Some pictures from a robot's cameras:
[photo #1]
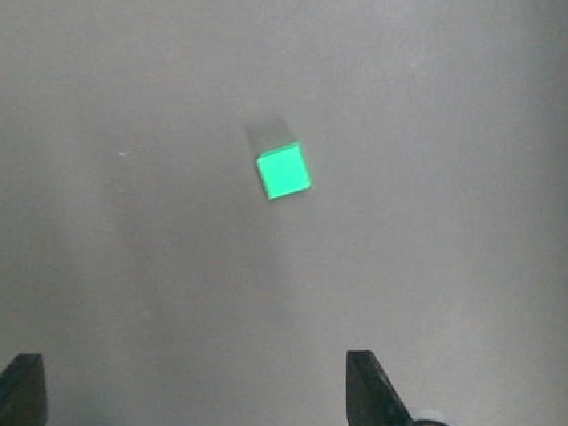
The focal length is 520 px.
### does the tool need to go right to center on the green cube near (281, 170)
yep

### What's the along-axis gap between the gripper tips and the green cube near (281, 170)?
28.6 cm

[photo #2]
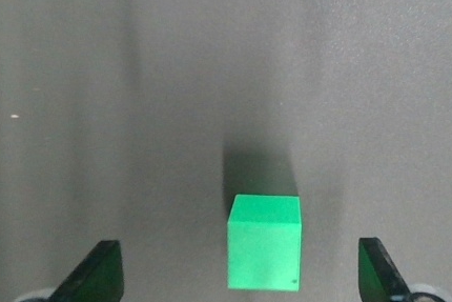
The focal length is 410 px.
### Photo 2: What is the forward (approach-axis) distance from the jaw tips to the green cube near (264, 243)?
3.0 cm

